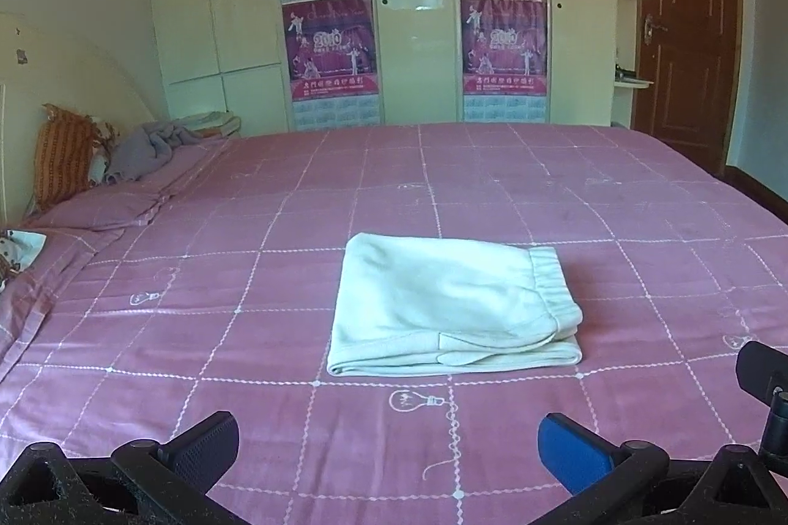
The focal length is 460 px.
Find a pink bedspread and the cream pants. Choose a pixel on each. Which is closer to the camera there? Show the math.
Pink bedspread: at (665, 227), depth ≈ 76.1 cm
Cream pants: at (451, 306), depth ≈ 54.9 cm
Comparison: 54.9 < 76.1
Closer: cream pants
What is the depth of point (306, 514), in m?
0.38
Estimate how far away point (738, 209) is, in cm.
80.9
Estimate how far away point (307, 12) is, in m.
1.63
